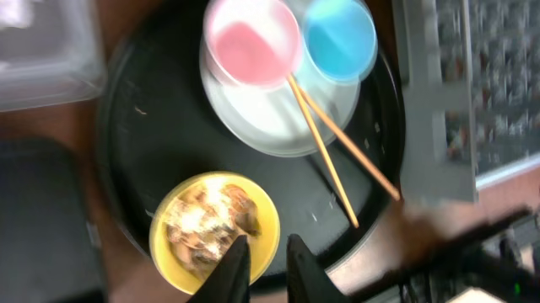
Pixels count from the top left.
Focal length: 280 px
> Scanning the image from left to right, is the blue cup seen at 340,34 passed before the small pink cup seen at 251,30?
No
> To guide a person at the camera from the small pink cup seen at 251,30 to the blue cup seen at 340,34, do I say go left or right?
Right
